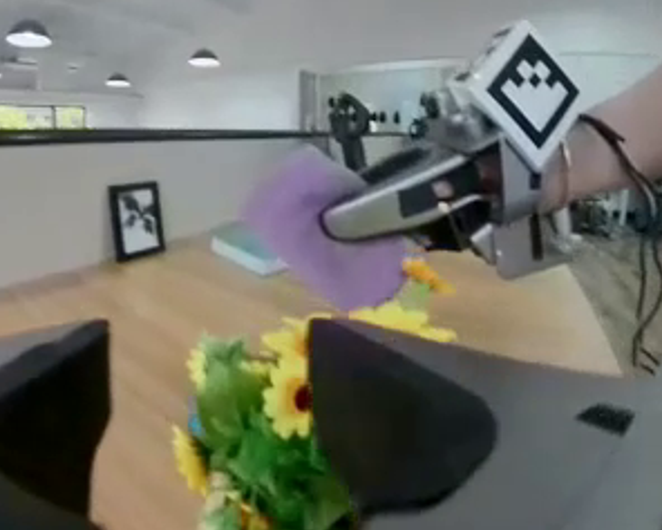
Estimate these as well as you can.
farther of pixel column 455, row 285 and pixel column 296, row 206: pixel column 455, row 285
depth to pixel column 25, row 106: 130.9 inches
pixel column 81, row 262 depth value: 20.3 inches
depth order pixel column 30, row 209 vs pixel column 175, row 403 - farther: pixel column 30, row 209
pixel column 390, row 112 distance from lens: 230.8 inches
